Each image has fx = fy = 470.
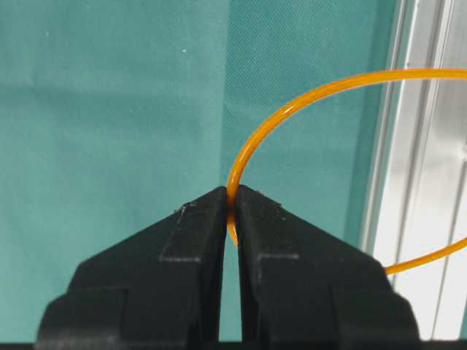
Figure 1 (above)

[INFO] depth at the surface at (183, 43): 26.1 cm
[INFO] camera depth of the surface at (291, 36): 26.1 cm
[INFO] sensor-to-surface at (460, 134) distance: 24.5 cm
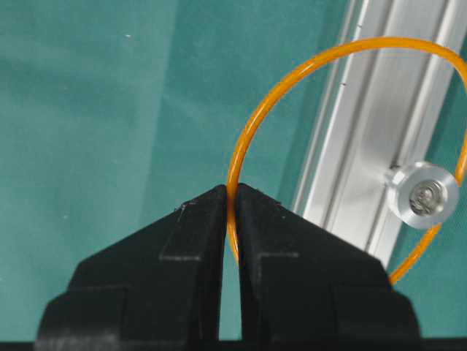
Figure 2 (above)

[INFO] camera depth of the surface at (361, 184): 26.0 cm
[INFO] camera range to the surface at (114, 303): 7.2 cm
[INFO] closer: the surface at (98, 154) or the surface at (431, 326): The surface at (98, 154)
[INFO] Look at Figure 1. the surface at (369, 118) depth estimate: 27.3 cm
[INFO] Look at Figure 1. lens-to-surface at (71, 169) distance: 28.1 cm
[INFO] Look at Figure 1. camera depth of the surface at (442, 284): 28.0 cm
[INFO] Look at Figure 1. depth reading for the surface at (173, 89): 26.9 cm
